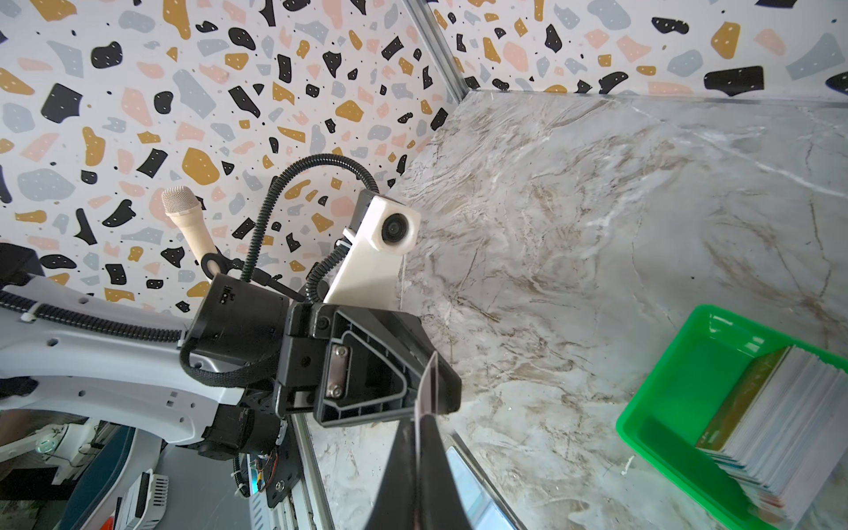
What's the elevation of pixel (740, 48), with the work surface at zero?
~1.6 inches.
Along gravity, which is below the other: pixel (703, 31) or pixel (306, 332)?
Pixel (703, 31).
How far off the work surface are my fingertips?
~10.7 inches.
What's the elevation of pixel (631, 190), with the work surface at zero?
~0.0 inches.
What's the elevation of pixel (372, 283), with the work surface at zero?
~9.0 inches.
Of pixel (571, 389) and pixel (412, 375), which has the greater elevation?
Pixel (412, 375).
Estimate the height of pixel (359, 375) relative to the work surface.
~8.9 inches.
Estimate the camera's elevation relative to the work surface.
~14.1 inches.
